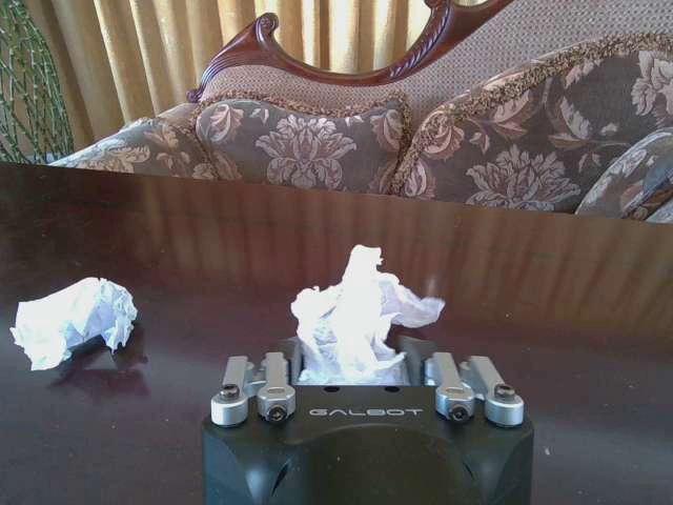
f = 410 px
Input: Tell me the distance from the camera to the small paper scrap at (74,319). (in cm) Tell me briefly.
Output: Its depth is about 20.4 cm.
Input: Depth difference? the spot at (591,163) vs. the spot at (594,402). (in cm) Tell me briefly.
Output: Looks like 92.2 cm.
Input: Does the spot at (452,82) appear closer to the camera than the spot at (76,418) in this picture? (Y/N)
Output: N
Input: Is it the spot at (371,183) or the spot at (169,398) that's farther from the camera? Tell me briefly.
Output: The farther one is the spot at (371,183).
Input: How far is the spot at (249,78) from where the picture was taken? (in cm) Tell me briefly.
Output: Depth: 144.9 cm.
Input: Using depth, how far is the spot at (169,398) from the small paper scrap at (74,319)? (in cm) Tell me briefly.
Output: Just about 6.4 cm.
